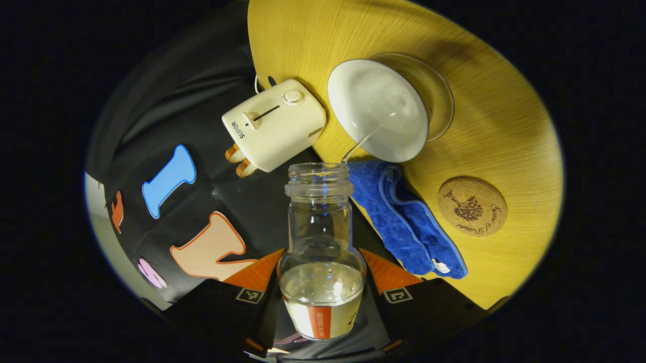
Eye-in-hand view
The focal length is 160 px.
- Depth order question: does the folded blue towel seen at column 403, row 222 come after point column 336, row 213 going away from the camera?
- Yes.
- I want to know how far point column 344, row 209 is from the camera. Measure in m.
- Point column 344, row 209 sits about 0.092 metres away.
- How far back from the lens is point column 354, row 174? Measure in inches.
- Somewhere near 10.7 inches.
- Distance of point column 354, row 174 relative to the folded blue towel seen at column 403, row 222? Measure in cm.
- Roughly 13.5 centimetres.
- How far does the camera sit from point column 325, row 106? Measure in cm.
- 27.5 centimetres.
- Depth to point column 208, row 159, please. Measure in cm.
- Estimated at 39.1 centimetres.
